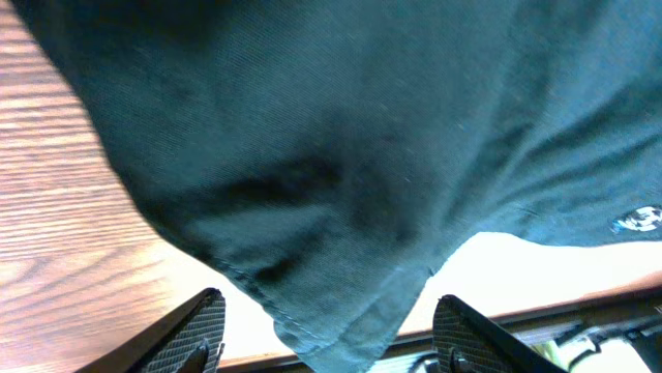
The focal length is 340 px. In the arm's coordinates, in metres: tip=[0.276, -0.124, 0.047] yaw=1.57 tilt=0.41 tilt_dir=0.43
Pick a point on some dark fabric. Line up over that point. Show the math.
Dark fabric: at (338, 133)
Spot straight below the gripper: (307, 180)
Offset right in the image: about 0.012 m
Offset up in the image: about 0.018 m
Image right, in the arm's axes = (cos(yaw), sin(yaw)) = (cos(1.57), sin(1.57)) = (0.001, 1.000)
Image up, in the arm's axes = (-sin(yaw), cos(yaw)) = (-1.000, 0.001)
Move = offset right * image right + offset up * image up = 0.012 * (0.001, 1.000) + 0.018 * (-1.000, 0.001) = (-0.018, 0.012) m
Goal = tip + move = (0.276, -0.124) + (-0.018, 0.012) = (0.258, -0.112) m
Distance to move = sqrt((-0.018)^2 + 0.012^2) = 0.022 m
Lined up to begin with (within 0.02 m)? 0.022 >= 0.02, so no
